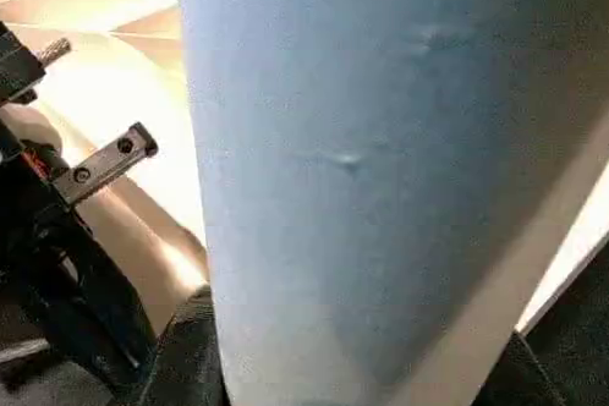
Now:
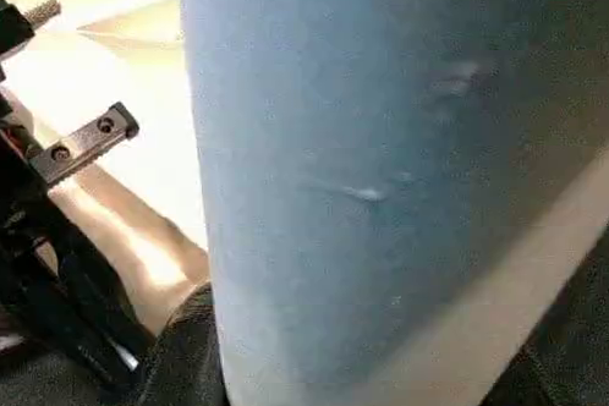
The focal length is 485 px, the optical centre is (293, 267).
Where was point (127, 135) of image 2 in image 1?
[148, 153]
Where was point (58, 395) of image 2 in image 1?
[83, 399]
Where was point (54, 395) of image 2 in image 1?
[80, 399]
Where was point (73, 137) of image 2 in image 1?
[95, 158]
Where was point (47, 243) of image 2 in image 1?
[68, 259]
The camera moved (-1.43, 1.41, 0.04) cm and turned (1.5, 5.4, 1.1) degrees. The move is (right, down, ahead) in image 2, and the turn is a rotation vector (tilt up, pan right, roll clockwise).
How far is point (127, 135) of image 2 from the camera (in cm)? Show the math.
In image 1: (148, 153)
Lens distortion: small
Corrected for the turn = (148, 153) rotated by (-1.5, -5.4, -1.1) degrees = (95, 166)
Parallax in x = 95 - 127 = -32 px
Pixels from centre = 95 - 293 = -198 px
Depth = (focal length * move right - pixels from centre * move ahead) / parallax = (485 * (-1.43) - (-198) * 0.04) / (-32) = (-693.55 - (-7.92)) / (-32) = -685.63 / (-32) = 21.4 cm
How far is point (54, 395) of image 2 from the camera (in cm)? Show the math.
In image 1: (80, 399)
Lens distortion: small
Corrected for the turn = (80, 399) rotated by (-1.5, -5.4, -1.1) degrees = (24, 424)
Parallax in x = 24 - 54 = -30 px
Pixels from centre = 24 - 293 = -269 px
Depth = (focal length * move right - pixels from centre * move ahead) / parallax = (485 * (-1.43) - (-269) * 0.04) / (-30) = (-693.55 - (-10.76)) / (-30) = -682.79 / (-30) = 22.8 cm
